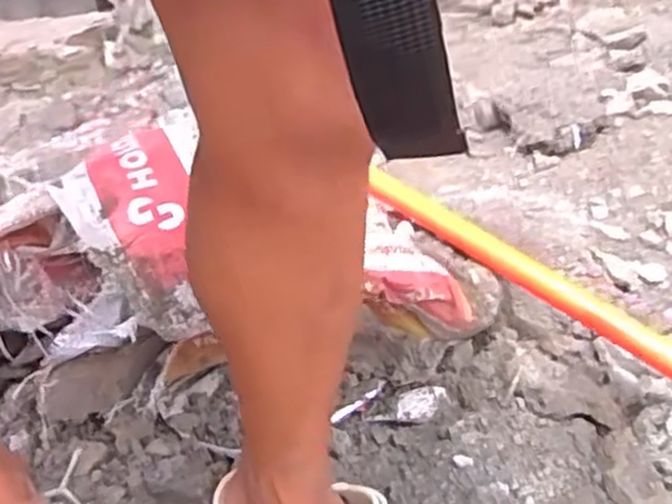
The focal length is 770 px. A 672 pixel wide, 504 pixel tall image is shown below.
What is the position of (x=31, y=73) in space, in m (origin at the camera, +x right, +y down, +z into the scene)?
(-0.977, -0.568, 2.479)

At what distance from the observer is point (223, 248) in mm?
484

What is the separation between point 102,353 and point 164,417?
0.129 metres

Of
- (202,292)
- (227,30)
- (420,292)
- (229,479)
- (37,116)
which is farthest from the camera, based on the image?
(37,116)

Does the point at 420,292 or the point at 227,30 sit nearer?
the point at 227,30

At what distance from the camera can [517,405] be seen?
821 millimetres

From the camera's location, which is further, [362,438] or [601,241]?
[601,241]

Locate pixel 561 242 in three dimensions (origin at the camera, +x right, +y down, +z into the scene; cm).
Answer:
(32.5, -1.0, 114.5)

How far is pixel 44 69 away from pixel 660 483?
7.532ft

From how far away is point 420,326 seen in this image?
0.849m

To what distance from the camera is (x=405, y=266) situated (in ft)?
2.546

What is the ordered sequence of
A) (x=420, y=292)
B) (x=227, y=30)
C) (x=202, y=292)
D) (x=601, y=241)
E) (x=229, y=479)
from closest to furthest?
1. (x=227, y=30)
2. (x=202, y=292)
3. (x=229, y=479)
4. (x=420, y=292)
5. (x=601, y=241)

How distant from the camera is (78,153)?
5.203ft

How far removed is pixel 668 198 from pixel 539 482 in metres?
0.668

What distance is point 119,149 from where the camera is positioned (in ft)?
2.566

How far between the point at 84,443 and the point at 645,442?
0.599 meters

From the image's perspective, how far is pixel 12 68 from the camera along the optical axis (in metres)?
2.475

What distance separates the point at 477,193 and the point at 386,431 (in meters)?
0.523

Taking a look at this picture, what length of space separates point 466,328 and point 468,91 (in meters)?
0.854

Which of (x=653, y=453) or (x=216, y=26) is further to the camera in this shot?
(x=653, y=453)

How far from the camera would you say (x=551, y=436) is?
817mm

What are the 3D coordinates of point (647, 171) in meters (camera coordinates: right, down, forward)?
(0.516, -0.130, 1.338)

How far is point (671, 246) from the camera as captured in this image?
1.180 metres
